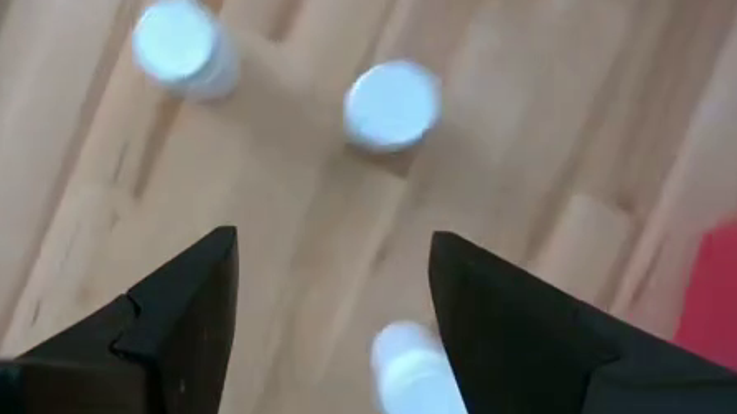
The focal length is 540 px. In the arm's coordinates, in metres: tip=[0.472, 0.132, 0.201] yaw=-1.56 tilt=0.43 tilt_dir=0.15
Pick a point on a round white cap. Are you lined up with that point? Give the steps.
Round white cap: at (178, 30)
Going straight down, the gripper lands at: (336, 228)
Gap right in the image: about -0.070 m
Gap up in the image: about 0.091 m
Image right, in the arm's axes = (cos(yaw), sin(yaw)) = (cos(-1.56), sin(-1.56)) = (0.011, -1.000)
Image up, in the arm's axes = (-sin(yaw), cos(yaw)) = (1.000, 0.011)
Move = gap right * image right + gap up * image up = -0.070 * (0.011, -1.000) + 0.091 * (1.000, 0.011) = (0.090, 0.071) m
New position = tip + move = (0.472, 0.132) + (0.090, 0.071) = (0.562, 0.203) m
Length of the move = sqrt(0.090^2 + 0.071^2) = 0.115 m
Lined up (within 0.02 m)? 0.115 >= 0.02, so no
